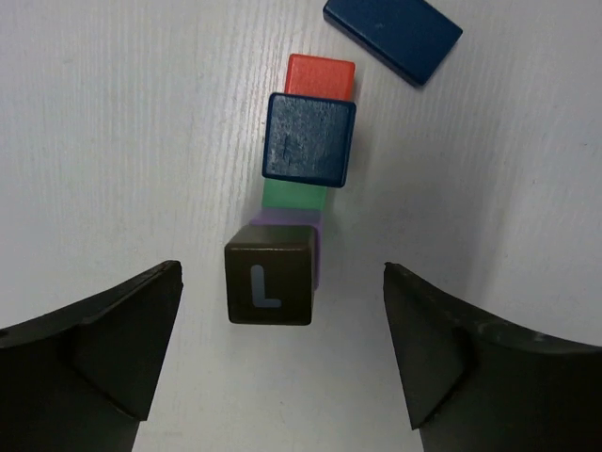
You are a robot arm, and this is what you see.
Question: From the camera's view, is the claim 'the dark blue brick at pixel (406, 33) is not right of the red-orange block at pixel (312, 75)' mistaken?
Answer: yes

Question: The arm nudges the dark blue brick at pixel (406, 33) directly toward the blue cube at pixel (308, 129). In which image direction does the dark blue brick at pixel (406, 33) move, left or right?
Answer: left

